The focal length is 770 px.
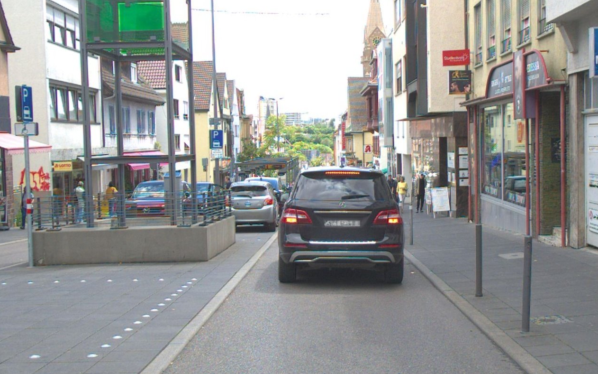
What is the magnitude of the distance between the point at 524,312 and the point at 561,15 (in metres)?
6.61

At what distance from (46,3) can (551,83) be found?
26.8 m

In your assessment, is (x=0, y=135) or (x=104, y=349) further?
(x=0, y=135)

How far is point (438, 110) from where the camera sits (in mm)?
27319

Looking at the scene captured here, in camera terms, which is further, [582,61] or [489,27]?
[489,27]

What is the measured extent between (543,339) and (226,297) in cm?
438

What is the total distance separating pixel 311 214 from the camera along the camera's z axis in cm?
1085

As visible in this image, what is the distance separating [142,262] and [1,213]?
16075 millimetres

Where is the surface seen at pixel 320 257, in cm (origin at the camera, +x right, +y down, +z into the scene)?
(31, 95, 1082)

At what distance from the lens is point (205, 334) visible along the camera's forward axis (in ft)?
25.6

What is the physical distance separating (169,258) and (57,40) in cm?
2645

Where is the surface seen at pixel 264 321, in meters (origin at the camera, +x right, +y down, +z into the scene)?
(-0.38, 1.42, 8.59)

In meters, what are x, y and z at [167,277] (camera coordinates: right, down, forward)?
(-2.12, 1.39, 12.49)

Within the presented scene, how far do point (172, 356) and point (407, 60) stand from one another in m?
26.2

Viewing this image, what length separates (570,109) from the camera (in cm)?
1443

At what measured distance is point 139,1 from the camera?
17806 millimetres

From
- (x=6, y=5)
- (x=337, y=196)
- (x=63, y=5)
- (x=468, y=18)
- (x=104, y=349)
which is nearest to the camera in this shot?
(x=104, y=349)

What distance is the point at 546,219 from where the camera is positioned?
1642cm

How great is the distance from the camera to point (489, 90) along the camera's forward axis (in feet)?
65.4

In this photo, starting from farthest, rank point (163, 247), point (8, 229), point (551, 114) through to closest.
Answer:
point (8, 229)
point (551, 114)
point (163, 247)

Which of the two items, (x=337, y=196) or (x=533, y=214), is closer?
(x=337, y=196)

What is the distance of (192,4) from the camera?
58.5 ft

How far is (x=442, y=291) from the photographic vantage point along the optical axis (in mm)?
10923
